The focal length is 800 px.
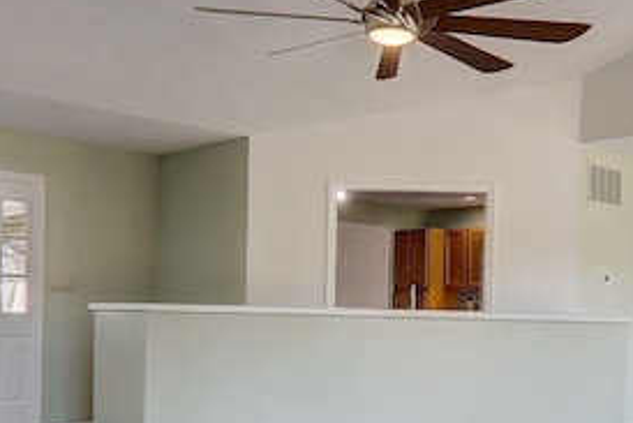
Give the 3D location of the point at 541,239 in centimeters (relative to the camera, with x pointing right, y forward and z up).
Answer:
(174, 604, -21)

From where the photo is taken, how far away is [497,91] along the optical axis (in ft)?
19.9

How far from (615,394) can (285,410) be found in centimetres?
213

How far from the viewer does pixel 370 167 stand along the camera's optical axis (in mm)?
6166

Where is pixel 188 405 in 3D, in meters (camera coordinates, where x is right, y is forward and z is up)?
(-0.81, 5.11, -1.24)

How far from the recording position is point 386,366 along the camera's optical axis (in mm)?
5055

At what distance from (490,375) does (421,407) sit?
1.61 ft

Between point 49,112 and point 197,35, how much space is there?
170 cm

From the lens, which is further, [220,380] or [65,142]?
[65,142]

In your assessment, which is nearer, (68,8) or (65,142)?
(68,8)

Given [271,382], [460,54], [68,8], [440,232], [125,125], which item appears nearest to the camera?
[460,54]

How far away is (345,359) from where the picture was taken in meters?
5.08

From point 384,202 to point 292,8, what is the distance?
464cm

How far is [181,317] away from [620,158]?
3748 mm

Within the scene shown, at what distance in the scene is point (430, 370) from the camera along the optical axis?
5026mm

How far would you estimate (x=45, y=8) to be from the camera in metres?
4.27

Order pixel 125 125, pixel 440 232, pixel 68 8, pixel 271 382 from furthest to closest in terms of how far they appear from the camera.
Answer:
pixel 440 232
pixel 125 125
pixel 271 382
pixel 68 8

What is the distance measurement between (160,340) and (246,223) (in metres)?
1.36

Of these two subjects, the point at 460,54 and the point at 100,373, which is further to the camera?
the point at 100,373

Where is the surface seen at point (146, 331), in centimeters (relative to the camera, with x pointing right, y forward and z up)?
(-106, 517, -77)

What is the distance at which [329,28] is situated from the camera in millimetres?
4669

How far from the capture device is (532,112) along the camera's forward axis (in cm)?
609

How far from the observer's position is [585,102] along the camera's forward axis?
6.00 metres
